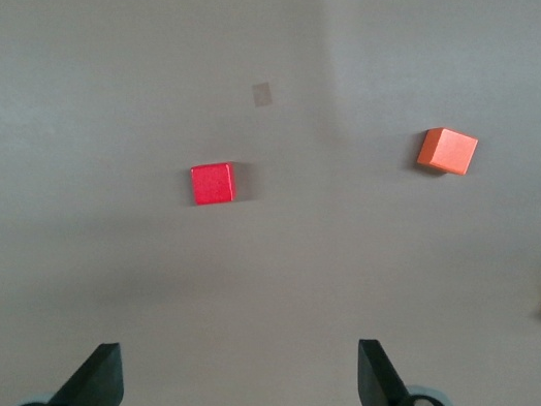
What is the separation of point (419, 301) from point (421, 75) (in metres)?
0.32

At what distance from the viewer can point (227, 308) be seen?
0.59m

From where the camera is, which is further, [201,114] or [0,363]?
[0,363]

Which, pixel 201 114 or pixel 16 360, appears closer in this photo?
pixel 201 114

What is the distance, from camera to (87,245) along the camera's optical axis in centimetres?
57.4

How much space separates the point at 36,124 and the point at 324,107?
1.311 ft

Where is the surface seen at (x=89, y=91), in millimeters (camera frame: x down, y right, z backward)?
(-153, -248, -542)

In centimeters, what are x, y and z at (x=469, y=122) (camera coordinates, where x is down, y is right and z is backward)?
(-11.2, 27.6, -55.3)

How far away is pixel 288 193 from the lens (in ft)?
1.86

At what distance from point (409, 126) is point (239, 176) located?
246 mm

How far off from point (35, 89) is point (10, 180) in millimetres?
133

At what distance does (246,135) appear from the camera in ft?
1.81

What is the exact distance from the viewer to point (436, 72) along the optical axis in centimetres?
54.3

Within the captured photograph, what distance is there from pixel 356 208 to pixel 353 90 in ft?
0.54

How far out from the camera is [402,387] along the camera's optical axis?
0.384 ft

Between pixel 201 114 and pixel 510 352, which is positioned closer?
pixel 201 114

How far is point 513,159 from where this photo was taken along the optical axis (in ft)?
1.84

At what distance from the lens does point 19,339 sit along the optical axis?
594 millimetres

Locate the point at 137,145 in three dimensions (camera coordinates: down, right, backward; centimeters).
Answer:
(-8.1, -18.5, -55.4)

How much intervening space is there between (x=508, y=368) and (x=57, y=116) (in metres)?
0.76

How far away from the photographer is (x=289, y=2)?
52.7 cm
